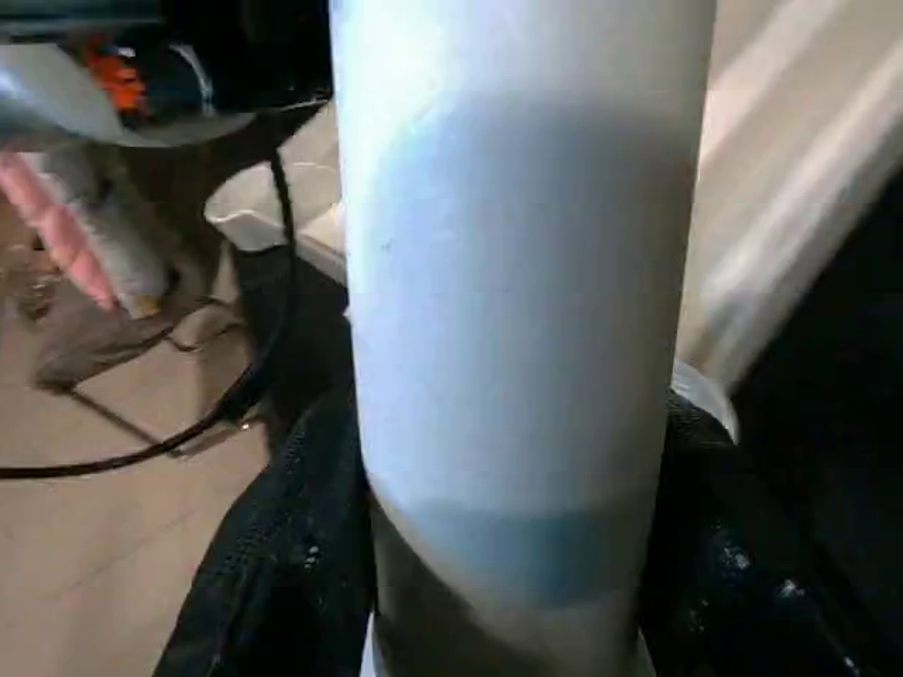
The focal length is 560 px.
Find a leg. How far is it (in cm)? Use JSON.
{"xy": [522, 282], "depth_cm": 5.6}
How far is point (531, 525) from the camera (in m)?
0.065
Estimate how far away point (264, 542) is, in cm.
6.2
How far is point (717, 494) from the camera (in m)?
0.068
